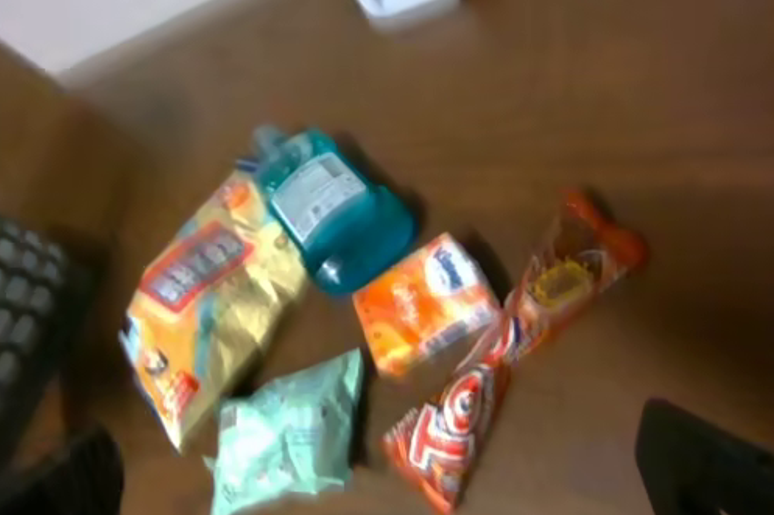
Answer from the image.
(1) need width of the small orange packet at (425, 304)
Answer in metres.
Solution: 0.073 metres.
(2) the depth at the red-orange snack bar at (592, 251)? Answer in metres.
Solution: 0.245 metres.
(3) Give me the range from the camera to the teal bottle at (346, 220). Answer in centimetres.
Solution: 32.3 centimetres.
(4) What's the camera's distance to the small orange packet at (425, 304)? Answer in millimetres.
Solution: 278 millimetres.
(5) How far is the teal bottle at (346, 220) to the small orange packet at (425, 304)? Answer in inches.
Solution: 3.2 inches.
